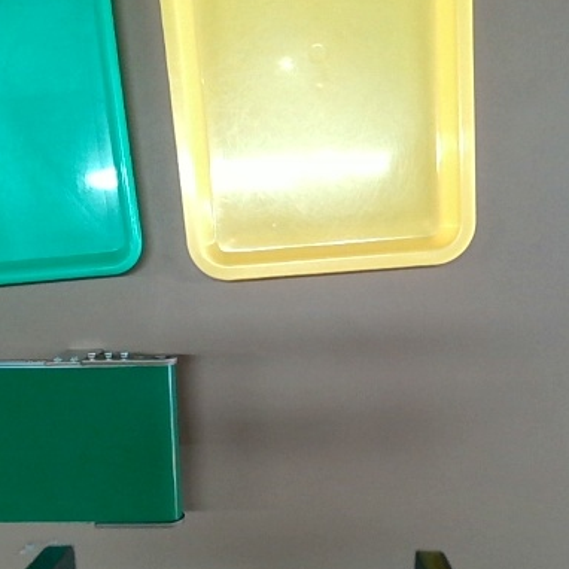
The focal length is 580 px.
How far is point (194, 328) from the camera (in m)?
0.569
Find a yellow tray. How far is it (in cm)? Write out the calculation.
Position in the image: (322, 107)
Endpoints: (175, 138), (472, 132)
Apparent span = sqrt((472 - 175)**2 + (138 - 132)**2) = 297 px
Actual span ~ 26.6 cm
Distance from the camera = focal length * actual span / apparent span = 580 * 26.6 / 297 = 51.9 cm
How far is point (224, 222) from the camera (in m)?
0.547
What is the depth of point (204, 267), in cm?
53.5
